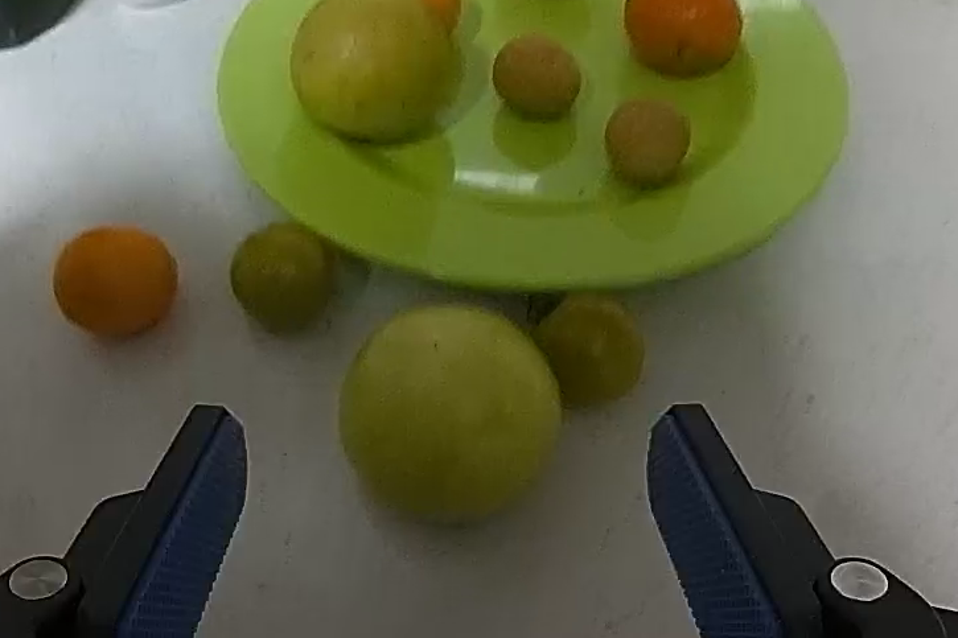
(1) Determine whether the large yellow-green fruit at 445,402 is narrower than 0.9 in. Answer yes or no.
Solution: no
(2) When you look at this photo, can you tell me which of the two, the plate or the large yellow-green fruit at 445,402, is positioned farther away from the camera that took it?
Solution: the plate
